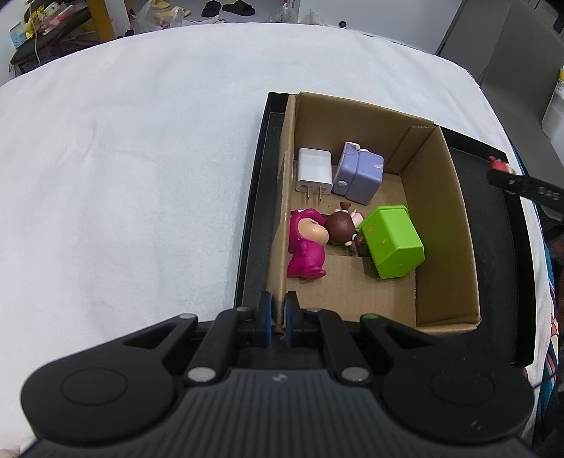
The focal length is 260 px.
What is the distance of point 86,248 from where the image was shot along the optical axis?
0.874 feet

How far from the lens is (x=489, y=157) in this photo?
0.340 meters

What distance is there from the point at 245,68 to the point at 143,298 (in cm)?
39.9

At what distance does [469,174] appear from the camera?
330 mm

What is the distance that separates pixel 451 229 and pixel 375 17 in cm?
213.5

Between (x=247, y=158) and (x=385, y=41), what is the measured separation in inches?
20.17

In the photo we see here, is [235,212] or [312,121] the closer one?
[312,121]

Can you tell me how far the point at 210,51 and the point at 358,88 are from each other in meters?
0.292

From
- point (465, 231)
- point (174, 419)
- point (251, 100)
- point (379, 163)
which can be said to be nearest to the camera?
point (174, 419)

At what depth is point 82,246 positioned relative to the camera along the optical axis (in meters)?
0.267

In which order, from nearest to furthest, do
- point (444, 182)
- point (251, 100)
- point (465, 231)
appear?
point (465, 231) < point (444, 182) < point (251, 100)

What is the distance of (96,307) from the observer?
24.1 cm

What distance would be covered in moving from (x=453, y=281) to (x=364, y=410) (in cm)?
20.1

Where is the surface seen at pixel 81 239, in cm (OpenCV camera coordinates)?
(-25.2, 1.0, 27.0)

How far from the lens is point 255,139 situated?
1.100ft

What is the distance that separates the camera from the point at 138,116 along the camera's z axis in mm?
348

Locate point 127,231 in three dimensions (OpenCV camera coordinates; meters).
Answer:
(-0.177, 0.000, 0.278)

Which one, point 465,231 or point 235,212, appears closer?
point 465,231

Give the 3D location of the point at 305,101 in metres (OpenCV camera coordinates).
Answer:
(0.028, -0.124, 0.228)

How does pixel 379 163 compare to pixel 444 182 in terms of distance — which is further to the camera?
pixel 379 163

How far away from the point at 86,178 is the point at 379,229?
15.20 inches

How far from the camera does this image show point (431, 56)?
1.600 feet

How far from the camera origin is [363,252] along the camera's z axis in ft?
0.855
